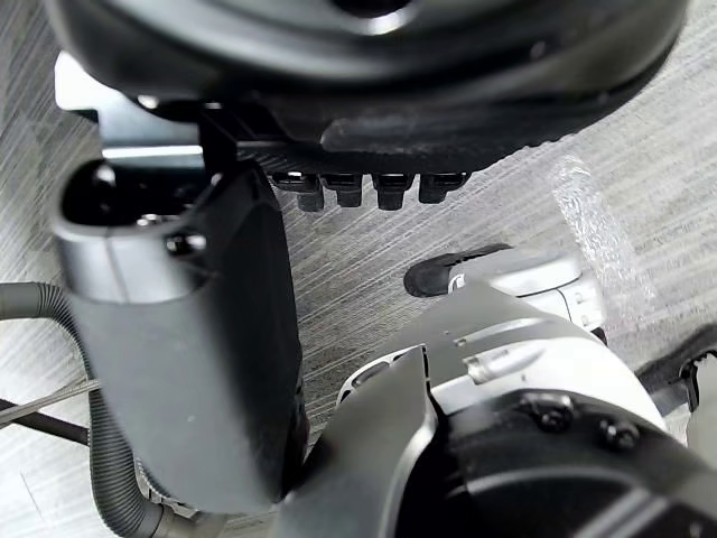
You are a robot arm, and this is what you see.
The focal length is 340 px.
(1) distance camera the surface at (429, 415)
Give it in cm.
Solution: 6.9 cm
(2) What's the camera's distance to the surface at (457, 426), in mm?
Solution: 70 mm
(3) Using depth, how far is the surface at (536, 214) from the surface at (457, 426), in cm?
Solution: 57.2 cm
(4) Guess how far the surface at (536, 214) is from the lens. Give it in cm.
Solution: 56.1 cm
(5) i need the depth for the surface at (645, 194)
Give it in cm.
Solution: 51.2 cm
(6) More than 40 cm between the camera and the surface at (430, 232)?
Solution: yes
